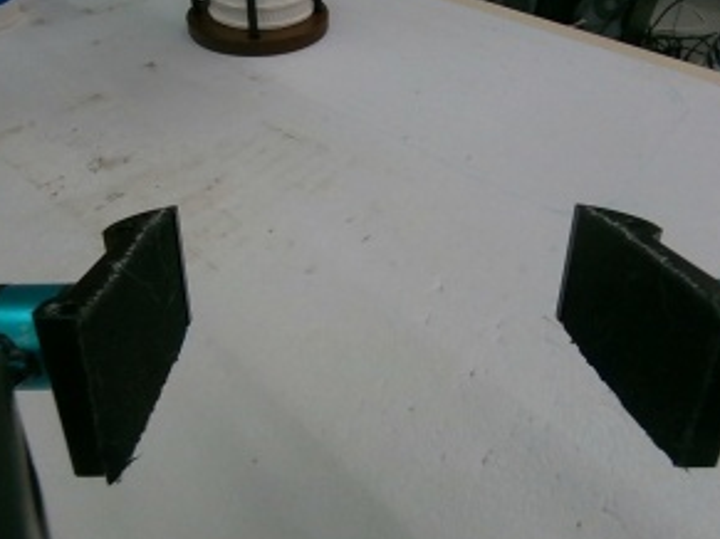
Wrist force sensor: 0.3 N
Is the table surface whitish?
Yes, with some marks.
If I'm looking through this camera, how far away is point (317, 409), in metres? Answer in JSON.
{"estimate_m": 0.187}
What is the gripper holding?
Nothing
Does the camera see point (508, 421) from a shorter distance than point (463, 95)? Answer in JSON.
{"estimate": true}
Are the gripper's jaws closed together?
No, the jaws are wide apart.
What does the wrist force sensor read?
0.3 N
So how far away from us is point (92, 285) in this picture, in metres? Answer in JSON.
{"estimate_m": 0.077}
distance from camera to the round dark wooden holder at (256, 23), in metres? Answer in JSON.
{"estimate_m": 0.365}
